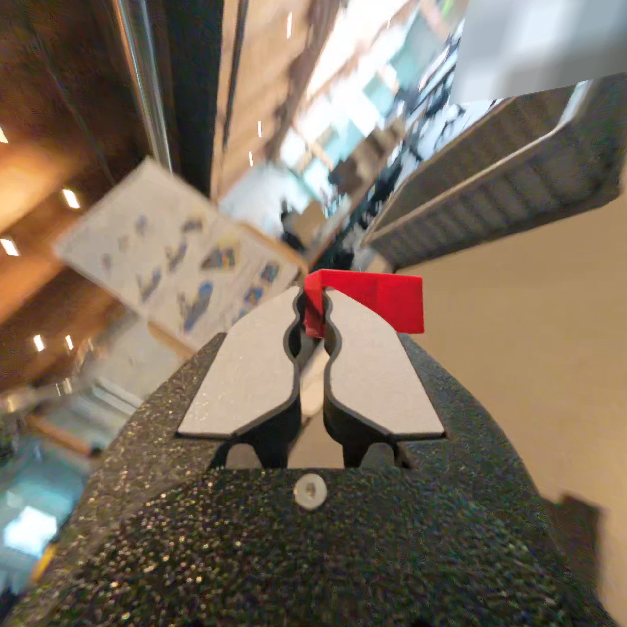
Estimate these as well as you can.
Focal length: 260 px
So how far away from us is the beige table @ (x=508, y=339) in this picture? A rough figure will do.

Along the camera's viewing axis, the beige table @ (x=508, y=339) is 0.28 meters out.

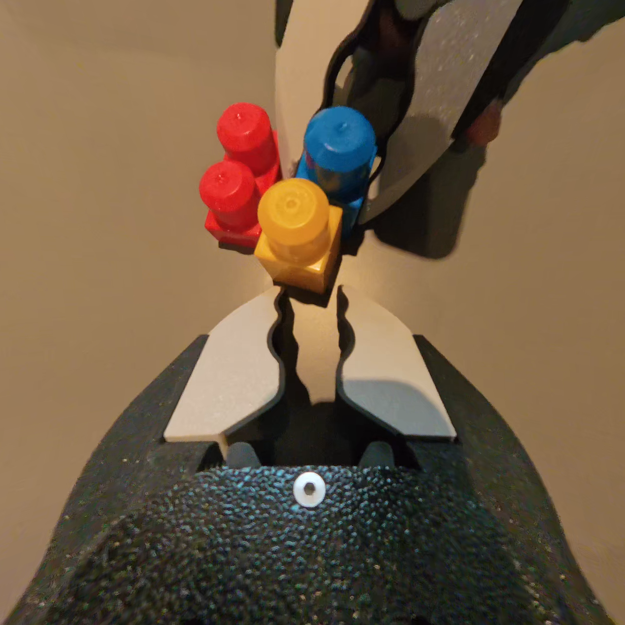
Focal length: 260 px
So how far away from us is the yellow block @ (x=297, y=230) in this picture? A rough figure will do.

Along the camera's viewing axis, the yellow block @ (x=297, y=230) is 0.09 meters out.

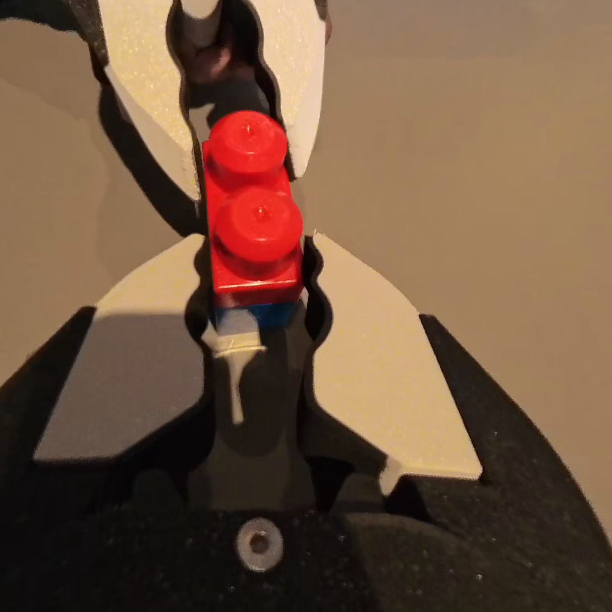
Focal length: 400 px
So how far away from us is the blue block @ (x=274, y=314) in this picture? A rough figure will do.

Along the camera's viewing axis, the blue block @ (x=274, y=314) is 0.16 meters out.

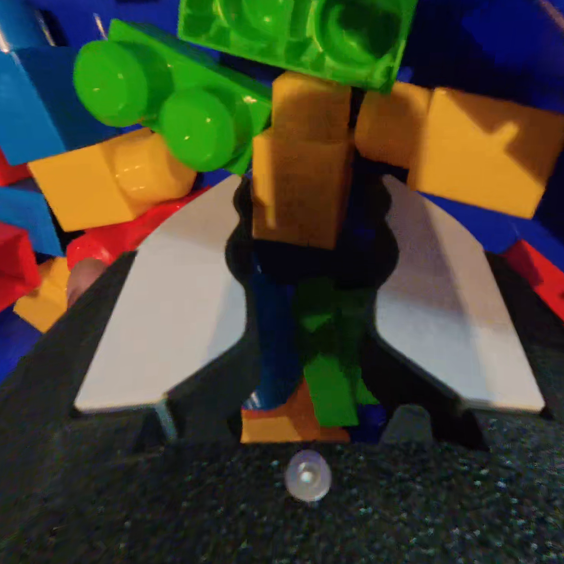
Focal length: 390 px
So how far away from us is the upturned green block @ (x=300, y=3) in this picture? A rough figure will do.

Along the camera's viewing axis, the upturned green block @ (x=300, y=3) is 0.09 meters out.

